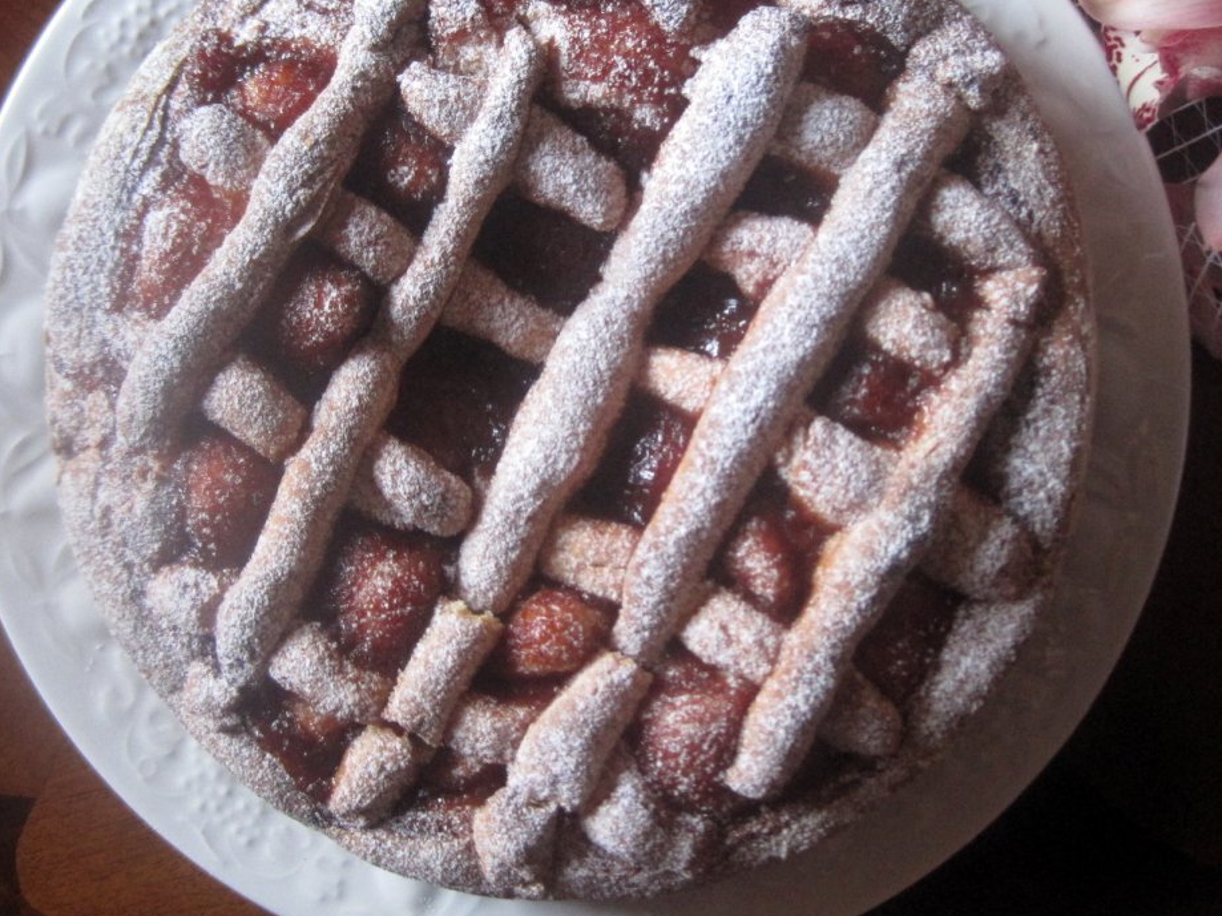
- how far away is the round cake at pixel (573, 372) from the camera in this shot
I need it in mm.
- Somewhere near 432 millimeters.
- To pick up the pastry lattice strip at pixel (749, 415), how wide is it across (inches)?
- About 0.7 inches.
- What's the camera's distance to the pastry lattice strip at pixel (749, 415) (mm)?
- Looks like 424 millimeters.
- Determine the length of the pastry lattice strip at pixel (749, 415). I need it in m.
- I'd say 0.219 meters.
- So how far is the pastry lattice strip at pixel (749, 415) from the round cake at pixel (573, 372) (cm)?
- The distance is about 4.3 centimeters.
